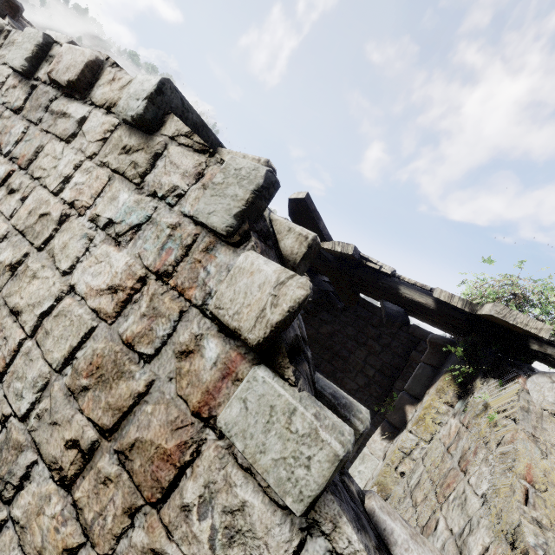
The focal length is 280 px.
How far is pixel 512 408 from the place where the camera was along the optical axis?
121 inches

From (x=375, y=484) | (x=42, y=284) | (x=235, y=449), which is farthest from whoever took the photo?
(x=375, y=484)

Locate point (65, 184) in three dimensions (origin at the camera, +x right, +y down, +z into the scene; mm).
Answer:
(-1709, -751, 2236)

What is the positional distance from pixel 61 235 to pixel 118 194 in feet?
1.84

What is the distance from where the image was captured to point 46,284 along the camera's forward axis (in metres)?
1.99

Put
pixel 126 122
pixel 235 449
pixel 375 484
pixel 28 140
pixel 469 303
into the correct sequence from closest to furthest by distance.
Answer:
1. pixel 235 449
2. pixel 126 122
3. pixel 28 140
4. pixel 469 303
5. pixel 375 484

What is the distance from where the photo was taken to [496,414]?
3297mm

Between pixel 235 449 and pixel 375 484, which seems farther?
pixel 375 484

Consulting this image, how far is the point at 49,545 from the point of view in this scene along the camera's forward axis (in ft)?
5.02

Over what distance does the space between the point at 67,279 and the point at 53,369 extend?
60 cm

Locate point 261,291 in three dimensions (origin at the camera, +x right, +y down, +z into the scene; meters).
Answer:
(-0.08, 0.07, 1.35)

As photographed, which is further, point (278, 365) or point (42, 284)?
point (42, 284)

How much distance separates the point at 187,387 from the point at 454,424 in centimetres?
456

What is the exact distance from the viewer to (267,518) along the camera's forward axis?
1.18m

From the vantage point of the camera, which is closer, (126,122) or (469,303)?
(126,122)

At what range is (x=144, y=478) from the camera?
1.39 meters

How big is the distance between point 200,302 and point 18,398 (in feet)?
4.84

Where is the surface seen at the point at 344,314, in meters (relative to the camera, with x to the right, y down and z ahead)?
(2.55, 1.40, 10.52)

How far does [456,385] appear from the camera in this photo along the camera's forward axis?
4.51 metres

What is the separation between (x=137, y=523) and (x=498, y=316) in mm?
3830

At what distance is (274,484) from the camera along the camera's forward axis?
3.80 ft

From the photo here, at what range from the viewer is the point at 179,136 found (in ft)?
6.39

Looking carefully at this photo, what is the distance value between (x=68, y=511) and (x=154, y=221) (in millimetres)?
1718
